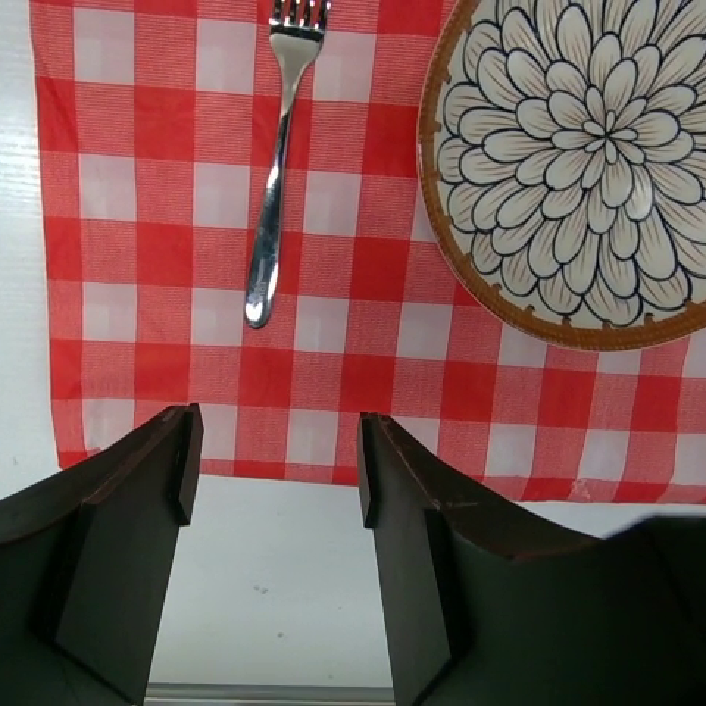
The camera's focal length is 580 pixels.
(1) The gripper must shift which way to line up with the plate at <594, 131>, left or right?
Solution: Right.
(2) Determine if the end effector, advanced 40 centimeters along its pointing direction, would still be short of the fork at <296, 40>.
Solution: No.
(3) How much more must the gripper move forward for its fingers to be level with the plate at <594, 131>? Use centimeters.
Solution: 18.7 centimeters.
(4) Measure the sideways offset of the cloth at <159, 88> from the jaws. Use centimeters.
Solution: 6.3 centimeters to the left.
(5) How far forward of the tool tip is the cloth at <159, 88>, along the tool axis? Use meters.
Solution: 0.195 meters.
